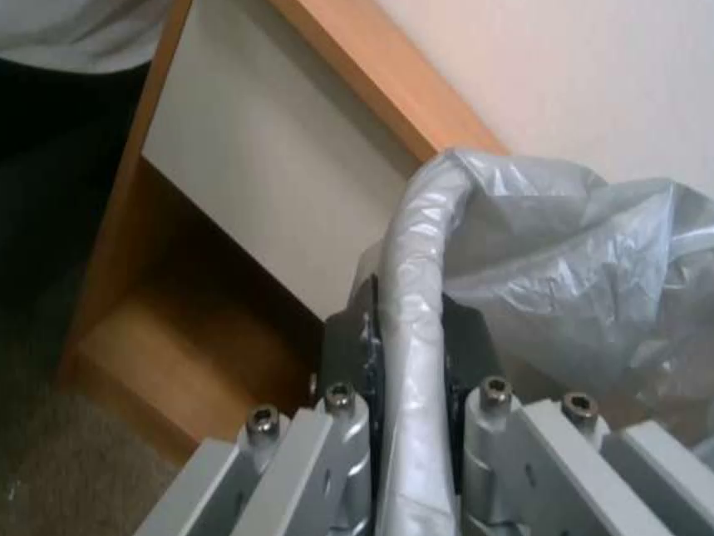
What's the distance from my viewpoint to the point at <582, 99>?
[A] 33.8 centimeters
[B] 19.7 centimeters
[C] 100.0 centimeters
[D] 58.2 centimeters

D

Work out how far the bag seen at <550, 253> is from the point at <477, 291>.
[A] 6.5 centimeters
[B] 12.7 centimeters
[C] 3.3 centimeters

C

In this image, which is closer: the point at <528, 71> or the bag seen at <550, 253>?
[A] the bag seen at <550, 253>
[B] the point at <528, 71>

A

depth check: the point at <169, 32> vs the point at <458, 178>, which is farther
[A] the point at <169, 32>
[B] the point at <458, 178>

A

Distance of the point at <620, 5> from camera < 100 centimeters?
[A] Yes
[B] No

A

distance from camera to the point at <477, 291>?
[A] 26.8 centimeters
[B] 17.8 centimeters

B

